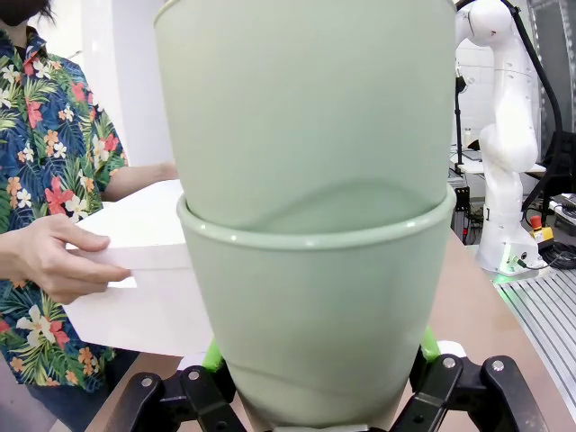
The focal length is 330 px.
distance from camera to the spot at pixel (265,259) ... 0.066 m
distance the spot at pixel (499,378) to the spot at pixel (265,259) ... 0.078 m
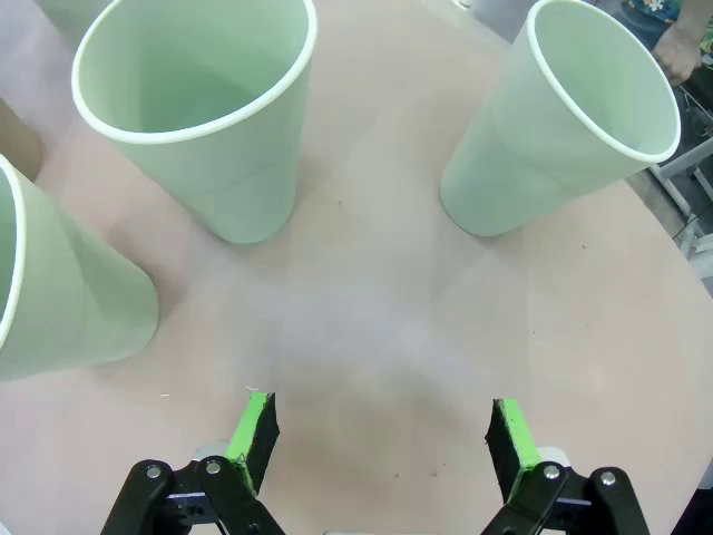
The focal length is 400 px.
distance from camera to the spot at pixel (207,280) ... 0.249 m
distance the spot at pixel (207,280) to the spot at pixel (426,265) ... 0.147 m
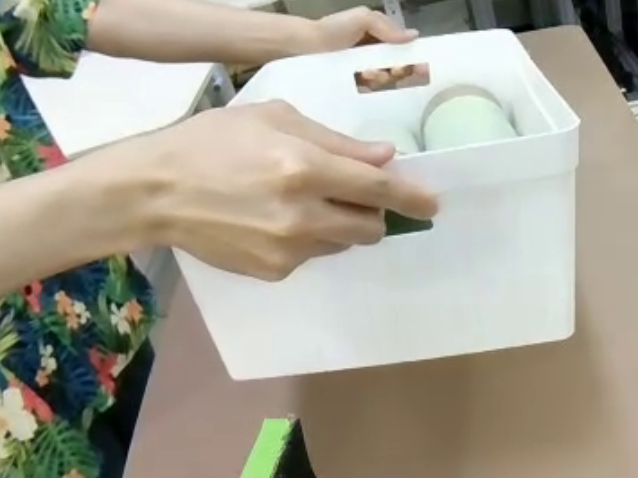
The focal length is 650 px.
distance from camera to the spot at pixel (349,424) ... 0.566 m
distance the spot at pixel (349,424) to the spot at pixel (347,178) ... 0.329 m
